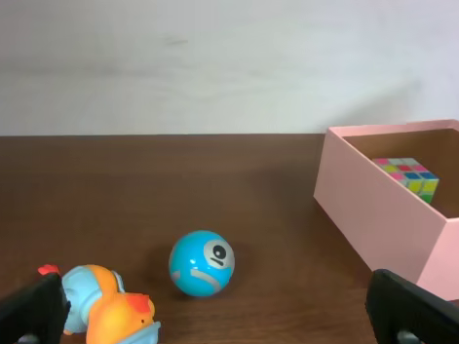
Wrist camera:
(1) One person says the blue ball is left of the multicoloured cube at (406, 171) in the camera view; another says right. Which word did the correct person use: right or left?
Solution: left
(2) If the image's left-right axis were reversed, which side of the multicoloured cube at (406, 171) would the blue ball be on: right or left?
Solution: right
